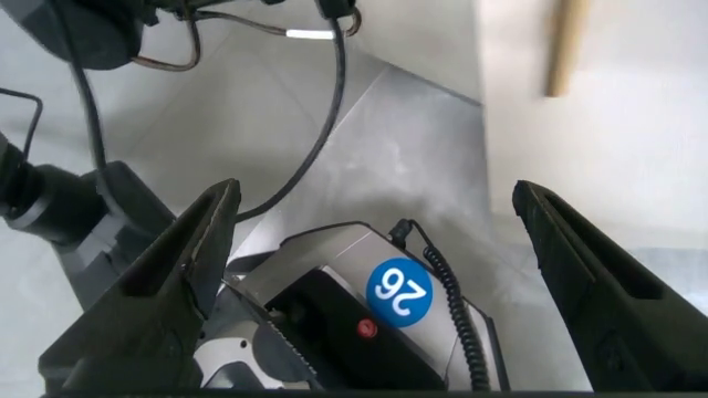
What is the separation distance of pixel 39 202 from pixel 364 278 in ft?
1.308

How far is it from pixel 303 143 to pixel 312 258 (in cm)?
39.3

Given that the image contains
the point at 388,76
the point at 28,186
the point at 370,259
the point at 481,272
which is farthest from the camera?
the point at 388,76

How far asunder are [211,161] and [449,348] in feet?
1.828

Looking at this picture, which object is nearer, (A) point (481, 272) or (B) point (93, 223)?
(B) point (93, 223)

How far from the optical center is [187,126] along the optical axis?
2.161ft

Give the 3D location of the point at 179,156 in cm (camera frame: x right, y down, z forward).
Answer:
(-32.5, -7.5, 67.7)

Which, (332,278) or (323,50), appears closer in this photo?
(332,278)

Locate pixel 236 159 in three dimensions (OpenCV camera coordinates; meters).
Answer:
(-0.249, -0.078, 0.772)

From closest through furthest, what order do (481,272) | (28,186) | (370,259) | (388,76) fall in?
(28,186) → (370,259) → (481,272) → (388,76)

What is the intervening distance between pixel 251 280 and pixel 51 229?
0.276 m

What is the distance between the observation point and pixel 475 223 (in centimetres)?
74.8

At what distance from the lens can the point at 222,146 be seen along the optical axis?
73.3cm

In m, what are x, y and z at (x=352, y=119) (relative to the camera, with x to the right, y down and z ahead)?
(-0.001, -0.198, 0.937)

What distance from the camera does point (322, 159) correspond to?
0.936 metres

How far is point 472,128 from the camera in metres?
0.812

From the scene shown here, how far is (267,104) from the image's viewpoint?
75.5cm

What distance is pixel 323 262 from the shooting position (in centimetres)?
56.2

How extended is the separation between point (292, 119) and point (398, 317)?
513mm

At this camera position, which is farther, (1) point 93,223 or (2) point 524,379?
(2) point 524,379

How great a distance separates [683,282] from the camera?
586 millimetres

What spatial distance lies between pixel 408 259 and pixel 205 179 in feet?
1.516

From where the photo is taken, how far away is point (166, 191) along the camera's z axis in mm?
695
